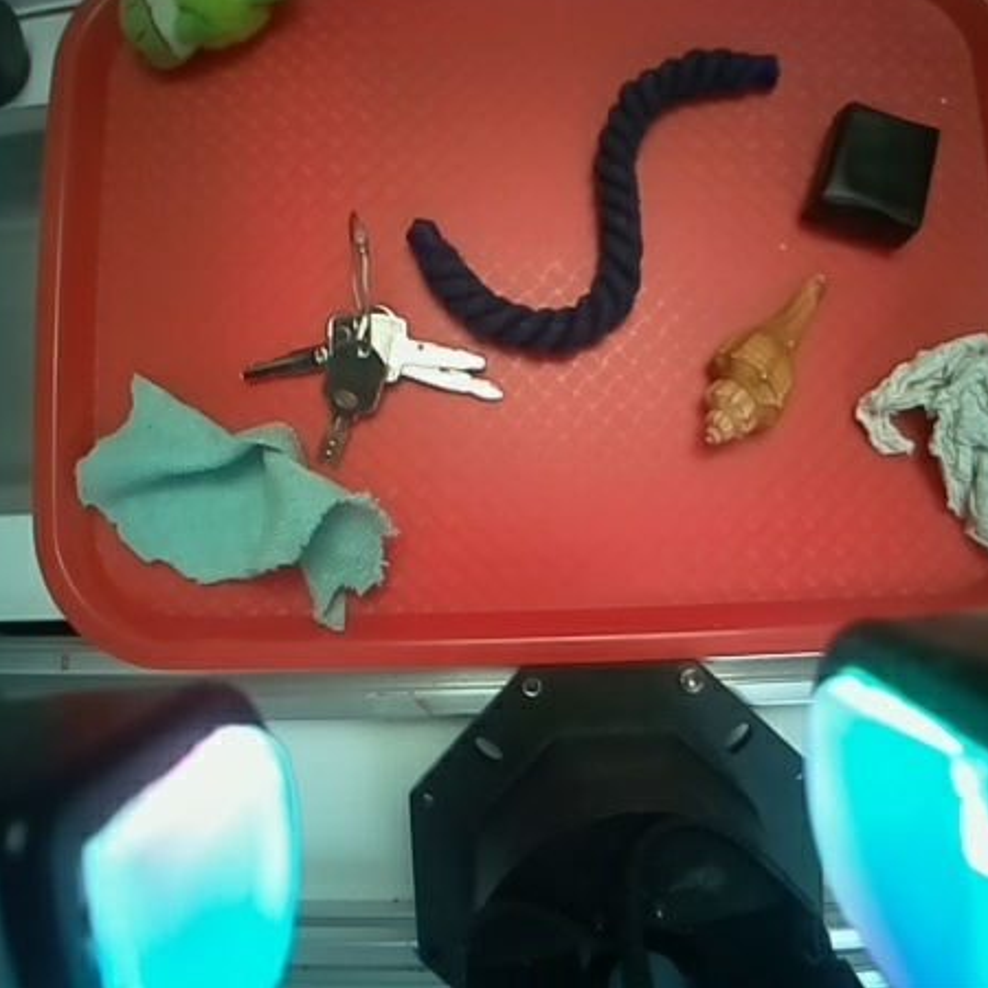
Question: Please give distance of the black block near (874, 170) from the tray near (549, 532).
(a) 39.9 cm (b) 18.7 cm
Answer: (b)

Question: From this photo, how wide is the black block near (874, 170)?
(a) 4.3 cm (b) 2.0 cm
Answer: (a)

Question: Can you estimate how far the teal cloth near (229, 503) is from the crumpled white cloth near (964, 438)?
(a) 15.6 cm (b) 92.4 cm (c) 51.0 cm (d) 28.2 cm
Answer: (d)

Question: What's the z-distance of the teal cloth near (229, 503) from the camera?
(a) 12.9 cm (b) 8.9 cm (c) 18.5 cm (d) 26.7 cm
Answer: (d)

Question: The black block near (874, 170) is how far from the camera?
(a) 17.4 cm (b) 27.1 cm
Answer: (b)

